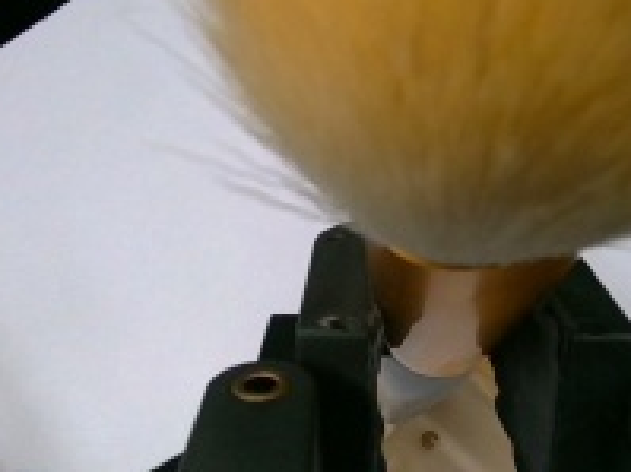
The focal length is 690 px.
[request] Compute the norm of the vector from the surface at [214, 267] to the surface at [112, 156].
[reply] 12.2 cm.
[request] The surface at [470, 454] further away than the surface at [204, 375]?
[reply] No.
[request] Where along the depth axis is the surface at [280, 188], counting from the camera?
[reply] 41.8 cm.
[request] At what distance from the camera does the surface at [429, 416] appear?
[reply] 31.0 cm.
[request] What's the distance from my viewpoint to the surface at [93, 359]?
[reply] 38.5 cm.
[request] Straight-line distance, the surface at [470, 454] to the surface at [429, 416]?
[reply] 2.4 cm.
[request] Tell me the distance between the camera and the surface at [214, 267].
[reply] 39.9 cm.
